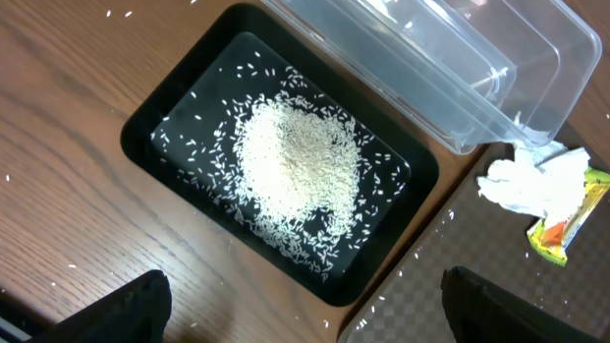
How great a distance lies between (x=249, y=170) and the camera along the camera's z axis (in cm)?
33.1

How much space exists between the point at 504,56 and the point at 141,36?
0.416 metres

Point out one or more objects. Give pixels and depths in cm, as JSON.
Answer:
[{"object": "rice", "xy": [302, 163], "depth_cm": 34.2}, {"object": "black tray-bin", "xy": [189, 112], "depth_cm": 32.1}]

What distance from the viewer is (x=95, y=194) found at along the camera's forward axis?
30.6 cm

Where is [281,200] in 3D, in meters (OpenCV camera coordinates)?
(-0.025, 0.031, 0.336)

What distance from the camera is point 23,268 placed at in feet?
0.961

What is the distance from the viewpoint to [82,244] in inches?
11.90

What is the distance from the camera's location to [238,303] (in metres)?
0.327

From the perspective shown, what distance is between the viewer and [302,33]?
1.139ft

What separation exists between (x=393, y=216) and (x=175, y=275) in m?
0.236

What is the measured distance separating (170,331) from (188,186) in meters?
0.145

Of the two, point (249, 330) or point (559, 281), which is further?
point (559, 281)

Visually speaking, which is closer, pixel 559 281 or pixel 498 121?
pixel 498 121

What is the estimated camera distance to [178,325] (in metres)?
0.315

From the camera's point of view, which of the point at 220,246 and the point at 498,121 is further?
the point at 220,246

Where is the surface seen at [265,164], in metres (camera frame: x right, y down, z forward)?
(-0.041, -0.007, 0.335)

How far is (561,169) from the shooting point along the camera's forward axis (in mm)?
375
